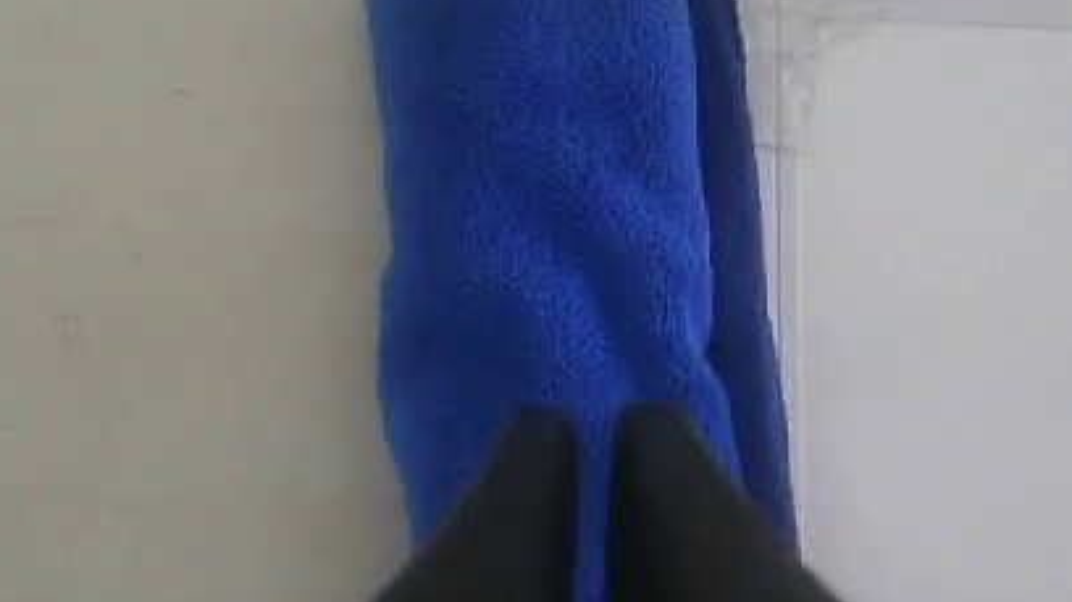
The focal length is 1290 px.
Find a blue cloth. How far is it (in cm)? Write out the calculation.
Location: (571, 272)
Edges: (383, 332), (764, 288)
Size in pixels = sqrt((764 - 383)**2 + (332 - 288)**2) = 384 px
Actual size ~ 7.7 cm
Distance from the camera = focal length * actual size / size in pixels = 1290 * 7.7 / 384 = 25.9 cm
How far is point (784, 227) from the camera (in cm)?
27.8
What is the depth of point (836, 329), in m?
0.276
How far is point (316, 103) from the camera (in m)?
0.276
